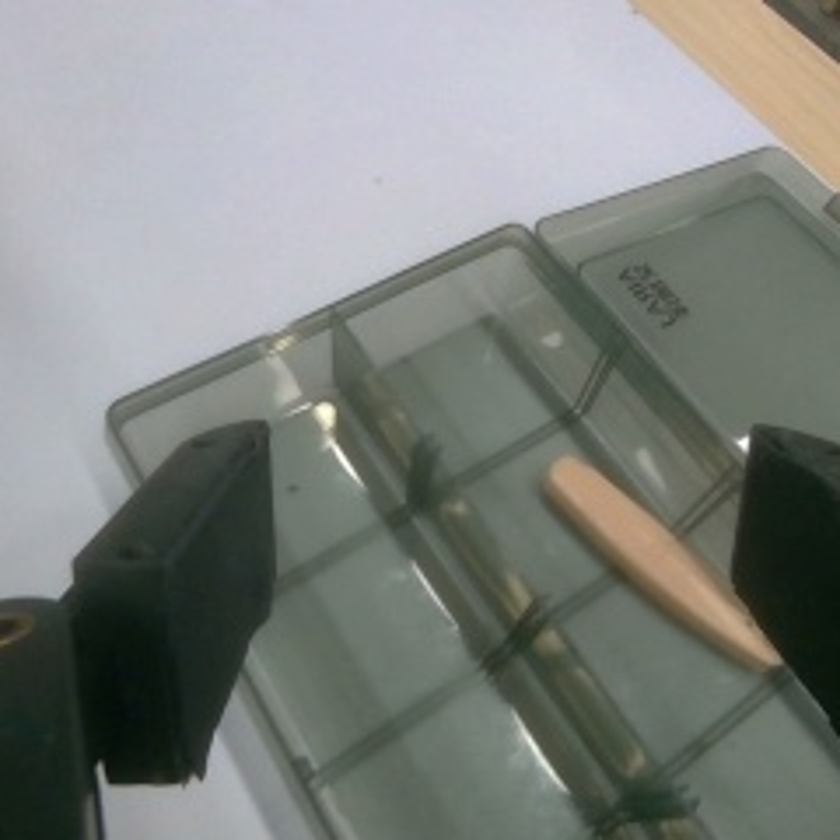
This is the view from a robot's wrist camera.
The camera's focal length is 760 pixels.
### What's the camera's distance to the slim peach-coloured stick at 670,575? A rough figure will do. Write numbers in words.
twenty-one centimetres

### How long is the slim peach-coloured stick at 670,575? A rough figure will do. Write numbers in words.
eight centimetres

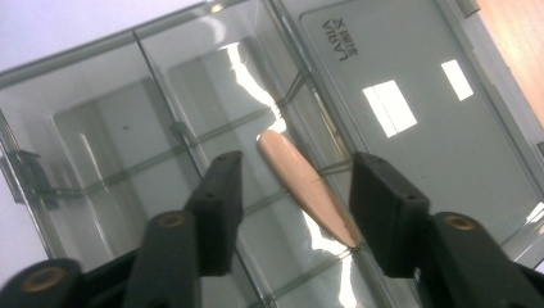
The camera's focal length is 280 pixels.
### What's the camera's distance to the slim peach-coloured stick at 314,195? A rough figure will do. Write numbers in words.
sixteen centimetres

